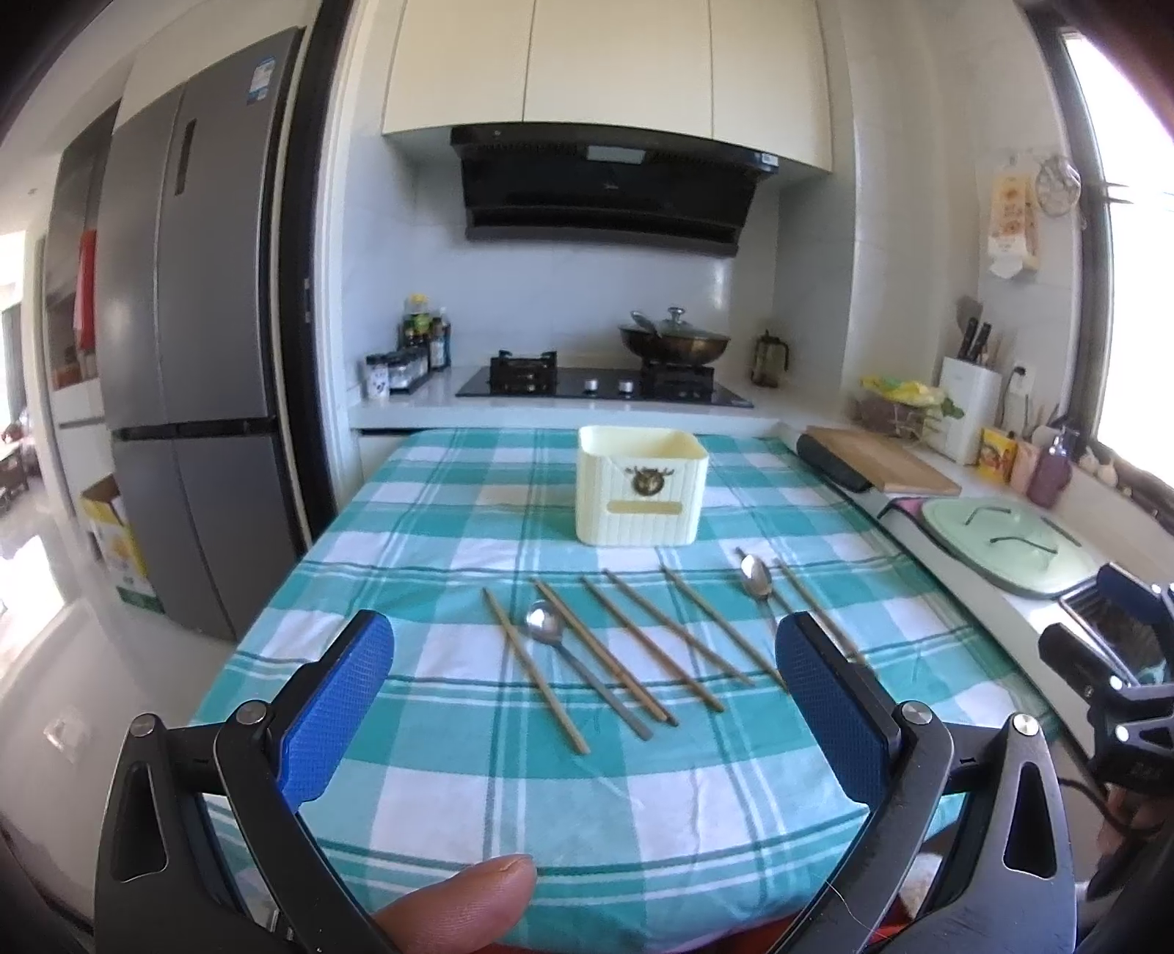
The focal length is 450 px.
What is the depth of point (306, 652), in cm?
35.5
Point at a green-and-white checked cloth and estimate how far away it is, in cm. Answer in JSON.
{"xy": [687, 836], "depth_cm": 22.9}
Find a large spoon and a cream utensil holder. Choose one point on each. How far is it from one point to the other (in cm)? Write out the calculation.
Large spoon: at (544, 624), depth: about 41.6 cm
Cream utensil holder: at (637, 478), depth: about 54.1 cm
Offset across the image: about 17.3 cm
Depth offset = 54.1 - 41.6 = 12.5 cm
Total distance = sqrt(offset across the image^2 + depth offset^2) = sqrt(17.3^2 + 12.5^2) = 21.3 cm
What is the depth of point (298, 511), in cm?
97.1
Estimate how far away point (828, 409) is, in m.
1.13
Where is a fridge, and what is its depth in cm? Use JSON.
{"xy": [205, 475], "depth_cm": 91.7}
